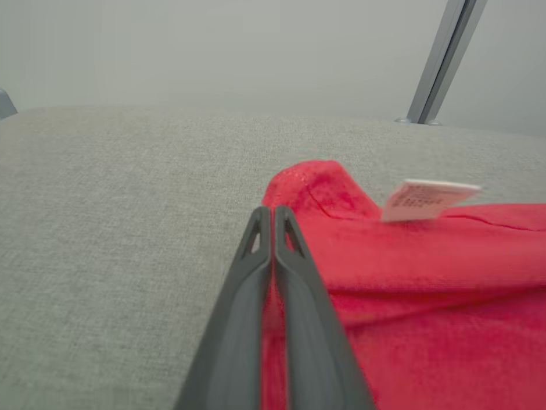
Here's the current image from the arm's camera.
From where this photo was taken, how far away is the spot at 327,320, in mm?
It's about 63 mm away.
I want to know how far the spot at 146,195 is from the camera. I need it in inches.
About 8.1 in from the camera.
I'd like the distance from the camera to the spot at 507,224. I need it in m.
Roughly 0.171 m.
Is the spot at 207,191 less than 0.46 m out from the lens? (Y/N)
Y
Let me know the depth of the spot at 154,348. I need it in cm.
Around 13.1 cm.
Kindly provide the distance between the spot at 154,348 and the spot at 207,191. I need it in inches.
About 4.3 in.
